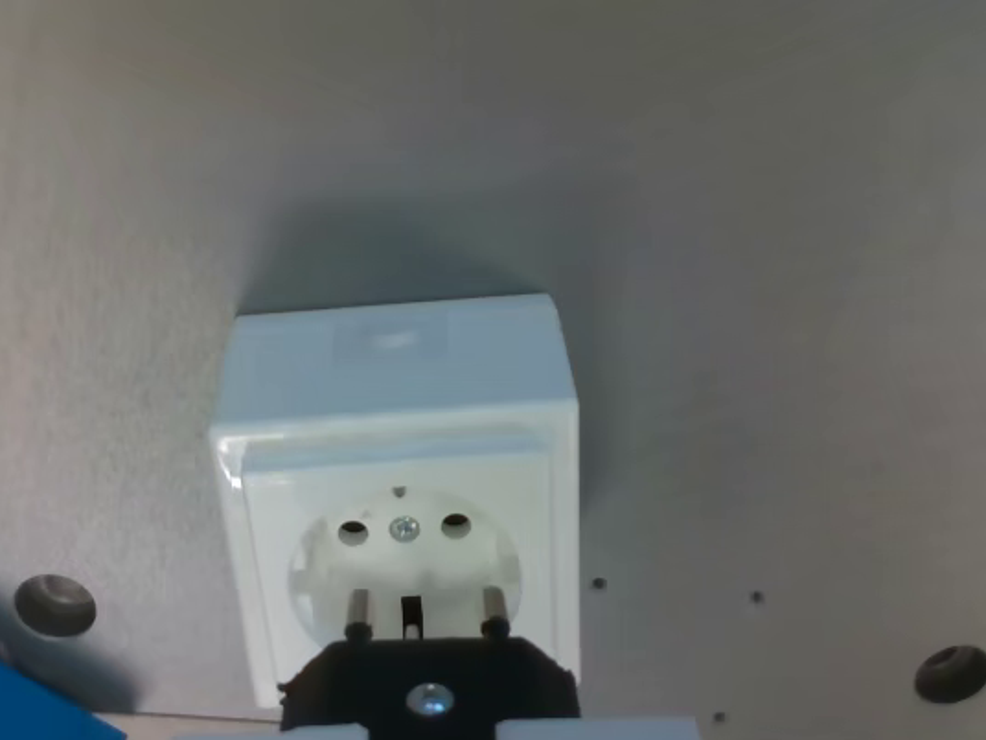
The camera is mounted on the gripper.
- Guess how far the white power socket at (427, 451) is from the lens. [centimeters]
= 19
